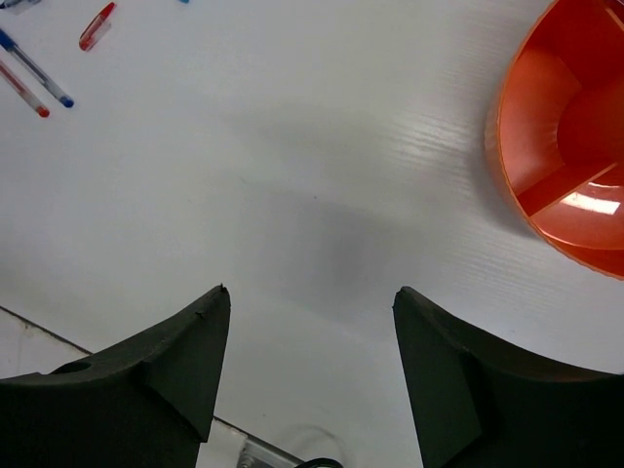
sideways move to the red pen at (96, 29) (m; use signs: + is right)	-0.195
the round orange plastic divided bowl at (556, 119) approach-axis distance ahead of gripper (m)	0.123
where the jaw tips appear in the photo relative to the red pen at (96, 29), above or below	below
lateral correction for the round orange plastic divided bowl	right
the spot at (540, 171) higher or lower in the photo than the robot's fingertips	higher
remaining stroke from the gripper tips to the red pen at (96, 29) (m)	0.285
